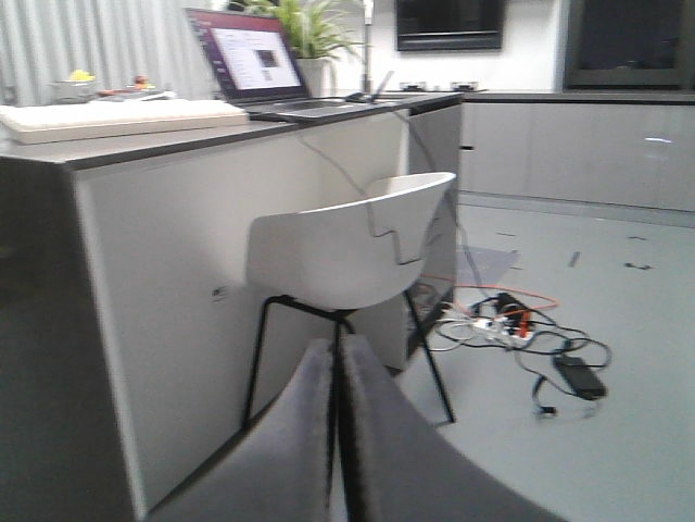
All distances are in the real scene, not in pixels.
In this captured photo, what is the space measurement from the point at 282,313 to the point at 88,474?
0.894 metres

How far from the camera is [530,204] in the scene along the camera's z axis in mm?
3948

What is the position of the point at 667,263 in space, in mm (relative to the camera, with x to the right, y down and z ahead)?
(1777, 137, 2888)

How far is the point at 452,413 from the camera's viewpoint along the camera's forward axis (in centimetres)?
166.3

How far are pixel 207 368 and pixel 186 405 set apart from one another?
10.8cm

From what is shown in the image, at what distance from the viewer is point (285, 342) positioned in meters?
1.786

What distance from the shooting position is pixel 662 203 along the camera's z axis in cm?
355.2

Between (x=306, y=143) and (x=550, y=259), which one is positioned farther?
(x=550, y=259)

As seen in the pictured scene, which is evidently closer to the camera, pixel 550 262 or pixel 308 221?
pixel 308 221

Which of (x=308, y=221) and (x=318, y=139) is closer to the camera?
(x=308, y=221)

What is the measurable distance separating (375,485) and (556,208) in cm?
412.6

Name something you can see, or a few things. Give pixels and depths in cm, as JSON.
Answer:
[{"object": "laptop", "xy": [261, 64], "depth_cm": 129.0}]

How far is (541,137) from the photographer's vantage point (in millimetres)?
3781

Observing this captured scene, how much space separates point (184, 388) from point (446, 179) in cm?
86.4

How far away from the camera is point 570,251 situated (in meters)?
3.103

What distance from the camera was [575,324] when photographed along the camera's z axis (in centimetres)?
225.4

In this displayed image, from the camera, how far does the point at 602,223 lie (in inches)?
142.32

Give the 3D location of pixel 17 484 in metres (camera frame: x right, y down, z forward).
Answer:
(-0.595, 0.464, 1.017)
